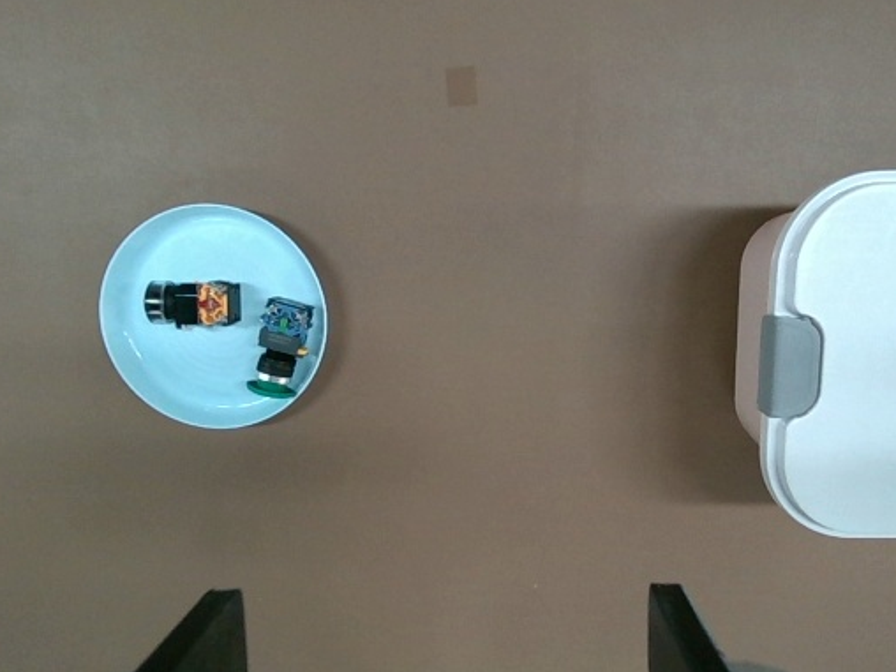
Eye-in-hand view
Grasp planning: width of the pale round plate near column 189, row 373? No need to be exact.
18 centimeters
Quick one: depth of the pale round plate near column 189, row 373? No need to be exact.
58 centimeters
